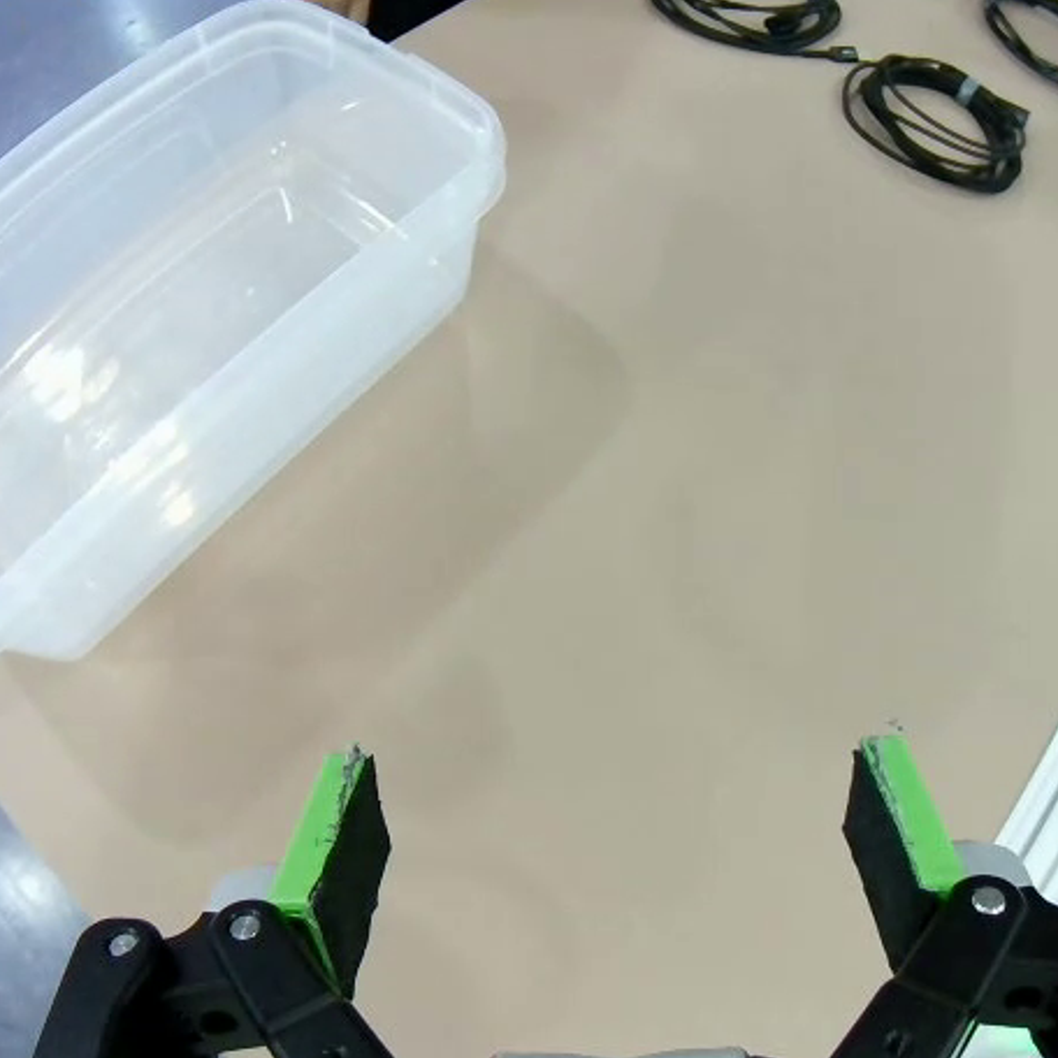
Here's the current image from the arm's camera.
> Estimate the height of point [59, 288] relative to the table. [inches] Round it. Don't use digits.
one inch
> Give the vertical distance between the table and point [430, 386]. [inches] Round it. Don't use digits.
zero inches
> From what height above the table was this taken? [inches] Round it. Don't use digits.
fifteen inches
